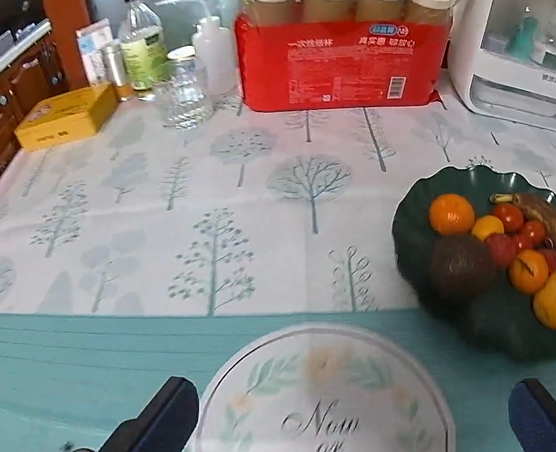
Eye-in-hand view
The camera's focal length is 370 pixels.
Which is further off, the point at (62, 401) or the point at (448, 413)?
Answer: point at (62, 401)
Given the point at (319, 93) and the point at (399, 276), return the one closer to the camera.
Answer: point at (399, 276)
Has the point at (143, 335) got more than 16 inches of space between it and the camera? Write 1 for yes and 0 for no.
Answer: 0
